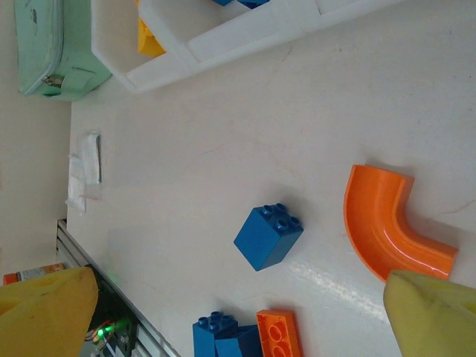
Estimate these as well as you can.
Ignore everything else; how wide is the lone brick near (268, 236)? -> The lone brick near (268, 236): about 0.050m.
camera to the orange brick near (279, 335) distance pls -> The orange brick near (279, 335) sits about 0.240m away.
